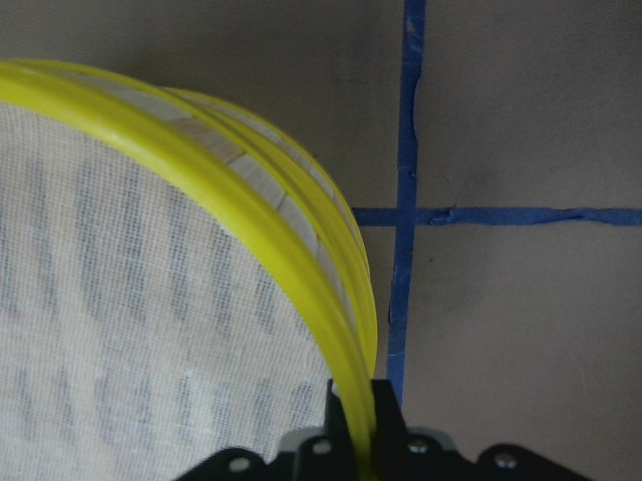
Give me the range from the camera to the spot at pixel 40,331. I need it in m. 0.165 m
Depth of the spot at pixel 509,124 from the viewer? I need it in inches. 9.1 in
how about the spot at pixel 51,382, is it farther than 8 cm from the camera yes
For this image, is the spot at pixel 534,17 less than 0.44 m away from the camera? yes
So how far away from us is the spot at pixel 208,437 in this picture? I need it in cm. 17.4 cm
